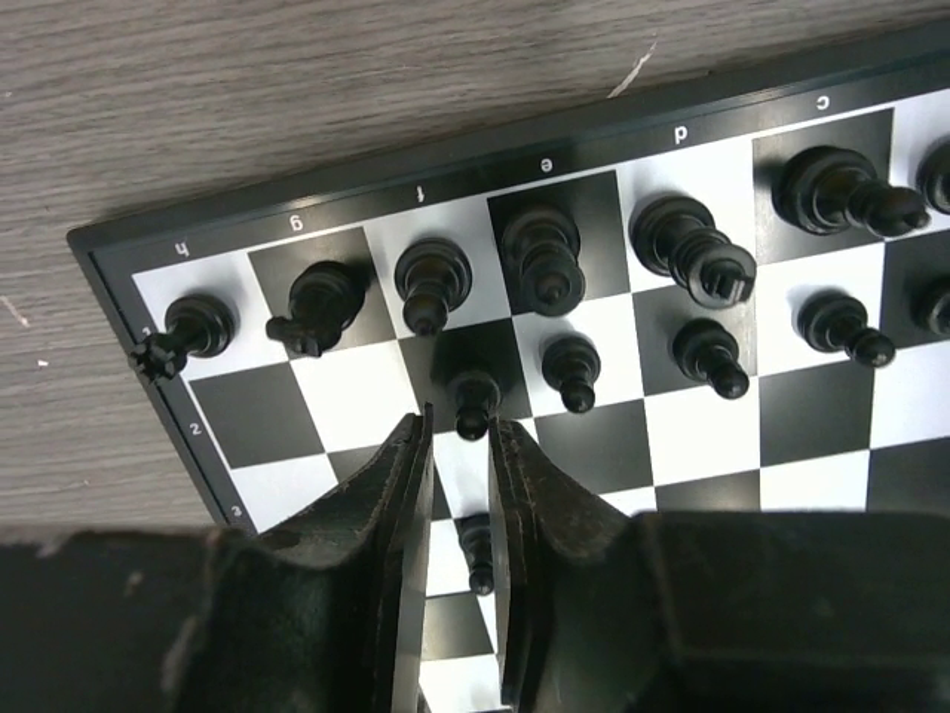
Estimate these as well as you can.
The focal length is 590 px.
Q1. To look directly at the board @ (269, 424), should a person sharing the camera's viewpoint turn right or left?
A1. left

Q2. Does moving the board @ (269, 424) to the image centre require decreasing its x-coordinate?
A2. no

